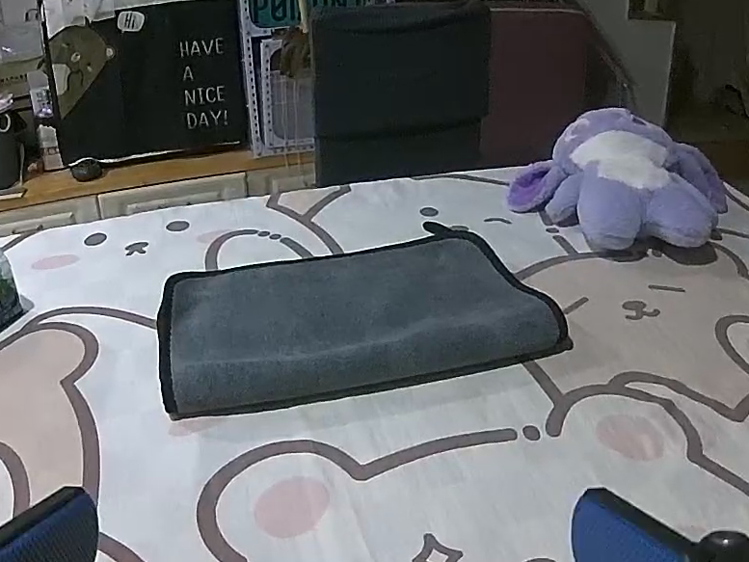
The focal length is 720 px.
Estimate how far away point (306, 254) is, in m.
0.675
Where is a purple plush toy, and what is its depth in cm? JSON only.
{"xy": [621, 192], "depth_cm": 64.7}
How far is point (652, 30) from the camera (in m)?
2.324
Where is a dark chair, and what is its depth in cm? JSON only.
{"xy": [399, 86], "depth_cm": 137.9}
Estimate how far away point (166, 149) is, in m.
2.266
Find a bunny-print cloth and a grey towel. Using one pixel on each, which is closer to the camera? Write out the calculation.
Bunny-print cloth: at (433, 491), depth ≈ 42.7 cm
Grey towel: at (351, 322), depth ≈ 56.0 cm
Depths: 42.7 < 56.0
Closer: bunny-print cloth
